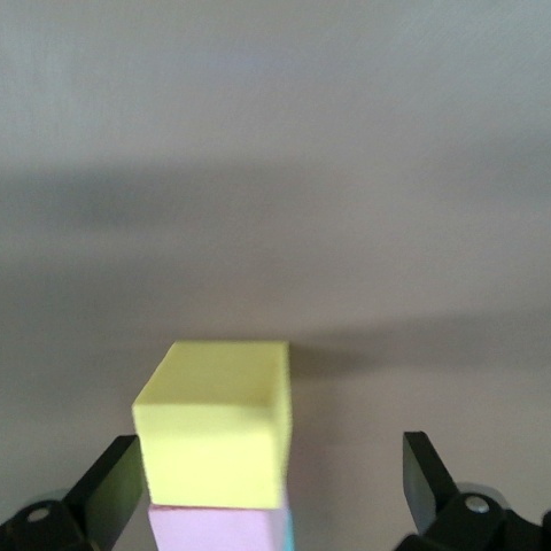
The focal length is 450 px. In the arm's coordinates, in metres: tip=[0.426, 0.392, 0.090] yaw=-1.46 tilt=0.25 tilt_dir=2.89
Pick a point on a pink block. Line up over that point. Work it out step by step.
Pink block: pixel (181, 528)
Going straight down, the gripper lands at: (296, 331)
Offset right in the picture ~ -0.049 m
Offset up in the picture ~ -0.069 m
Picture right, in the arm's axes = (cos(yaw), sin(yaw)) = (cos(-1.46), sin(-1.46)) = (0.111, -0.994)
Picture up, in the arm's axes = (-sin(yaw), cos(yaw)) = (0.994, 0.111)
Move = offset right * picture right + offset up * picture up = -0.049 * (0.111, -0.994) + (-0.069) * (0.994, 0.111) = (-0.074, 0.041) m
Goal = tip + move = (0.426, 0.392) + (-0.074, 0.041) = (0.352, 0.433) m
Length of the move = sqrt((-0.074)**2 + 0.041**2) = 0.085 m
Lined up to begin with (within 0.02 m)? 0.085 >= 0.02, so no
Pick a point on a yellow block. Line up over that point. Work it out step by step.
Yellow block: pixel (212, 408)
Going straight down, the gripper lands at: (296, 331)
Offset right in the picture ~ -0.029 m
Offset up in the picture ~ -0.003 m
Picture right, in the arm's axes = (cos(yaw), sin(yaw)) = (cos(-1.46), sin(-1.46)) = (0.111, -0.994)
Picture up, in the arm's axes = (-sin(yaw), cos(yaw)) = (0.994, 0.111)
Move = offset right * picture right + offset up * picture up = -0.029 * (0.111, -0.994) + (-0.003) * (0.994, 0.111) = (-0.006, 0.028) m
Goal = tip + move = (0.426, 0.392) + (-0.006, 0.028) = (0.420, 0.420) m
Length of the move = sqrt((-0.006)**2 + 0.028**2) = 0.029 m
Lined up to begin with (within 0.02 m)? 0.029 >= 0.02, so no
